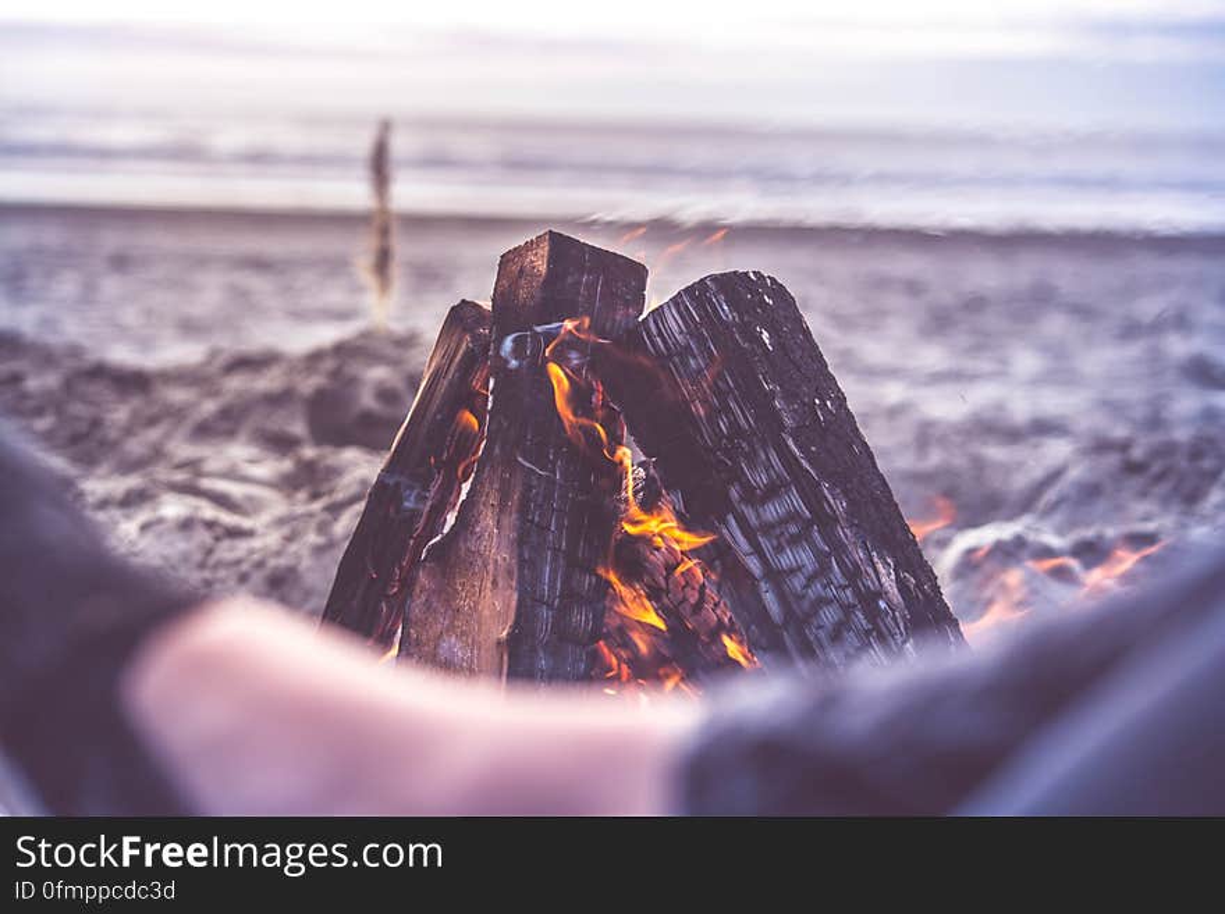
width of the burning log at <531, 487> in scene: 0.11 m
